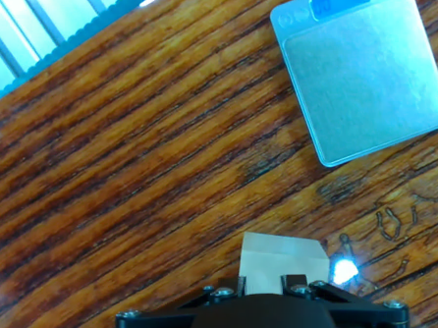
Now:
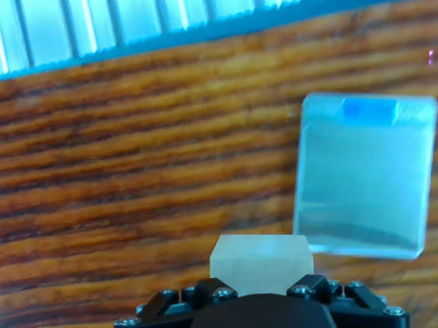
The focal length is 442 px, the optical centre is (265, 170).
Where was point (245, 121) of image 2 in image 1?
[218, 66]
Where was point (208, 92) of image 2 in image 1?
[170, 52]
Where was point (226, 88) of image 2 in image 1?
[185, 39]
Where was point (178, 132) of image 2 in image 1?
[156, 104]
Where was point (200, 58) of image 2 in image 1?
[146, 20]
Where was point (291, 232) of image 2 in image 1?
[312, 156]
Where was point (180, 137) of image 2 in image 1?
[160, 109]
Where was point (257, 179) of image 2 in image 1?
[256, 117]
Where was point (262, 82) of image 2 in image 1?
[219, 18]
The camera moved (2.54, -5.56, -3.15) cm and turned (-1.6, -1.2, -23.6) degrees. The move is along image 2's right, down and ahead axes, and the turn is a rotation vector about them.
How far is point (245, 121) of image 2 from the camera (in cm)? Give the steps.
In image 1: (218, 66)
Lens distortion: small
Corrected for the turn = (218, 66) rotated by (1.6, 1.2, 23.6) degrees = (275, 45)
Disparity in y = 45 - 121 = -76 px
Pixels from centre = 45 - 170 = -125 px
Depth = (focal length * move down - pixels from centre * move ahead) / disparity = (442 * (-5.56) - (-125) * (-3.15)) / (-76) = (-2457.52 - 393.75) / (-76) = -2851.27 / (-76) = 37.5 cm
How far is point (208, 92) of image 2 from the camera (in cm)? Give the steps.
In image 1: (170, 52)
Lens distortion: small
Corrected for the turn = (170, 52) rotated by (1.6, 1.2, 23.6) degrees = (236, 13)
Disparity in y = 13 - 92 = -79 px
Pixels from centre = 13 - 170 = -157 px
Depth = (focal length * move down - pixels from centre * move ahead) / disparity = (442 * (-5.56) - (-157) * (-3.15)) / (-79) = (-2457.52 - 494.55) / (-79) = -2952.07 / (-79) = 37.4 cm
